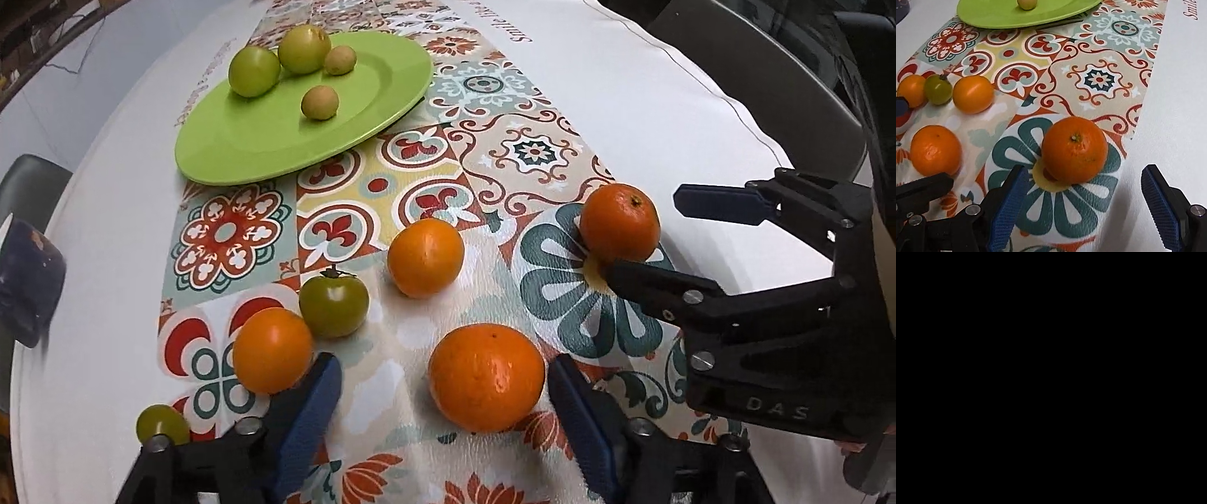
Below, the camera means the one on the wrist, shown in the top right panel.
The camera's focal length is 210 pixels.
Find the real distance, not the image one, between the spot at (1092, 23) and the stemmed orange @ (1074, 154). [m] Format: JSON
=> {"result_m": 0.173}
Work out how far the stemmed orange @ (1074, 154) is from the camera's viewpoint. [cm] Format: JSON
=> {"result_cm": 11.5}
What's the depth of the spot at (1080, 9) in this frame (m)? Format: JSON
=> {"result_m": 0.206}
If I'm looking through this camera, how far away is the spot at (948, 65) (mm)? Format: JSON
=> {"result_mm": 211}
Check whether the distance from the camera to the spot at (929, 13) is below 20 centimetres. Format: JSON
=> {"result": false}
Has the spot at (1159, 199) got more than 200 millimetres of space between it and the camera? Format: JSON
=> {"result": false}
